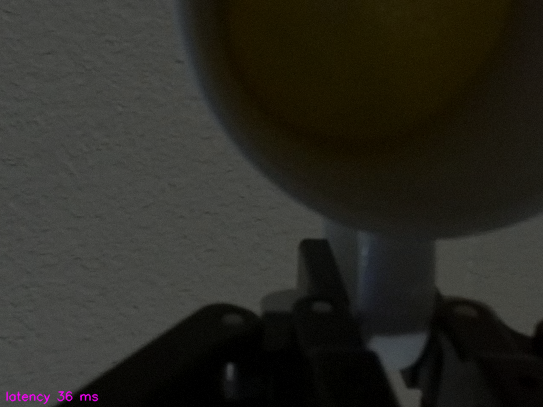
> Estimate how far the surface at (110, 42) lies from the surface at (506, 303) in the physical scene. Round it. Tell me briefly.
Somewhere around 31 centimeters.
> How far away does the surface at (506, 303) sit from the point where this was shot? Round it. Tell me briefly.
About 42 centimeters from the camera.
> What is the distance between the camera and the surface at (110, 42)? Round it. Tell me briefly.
37 centimeters from the camera.
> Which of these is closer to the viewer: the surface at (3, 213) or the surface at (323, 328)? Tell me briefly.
I'd say the surface at (323, 328).
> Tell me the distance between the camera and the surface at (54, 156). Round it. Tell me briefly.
About 37 centimeters.
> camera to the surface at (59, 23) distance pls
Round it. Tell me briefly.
37 centimeters from the camera.
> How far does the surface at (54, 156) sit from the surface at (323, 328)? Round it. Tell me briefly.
~29 centimeters
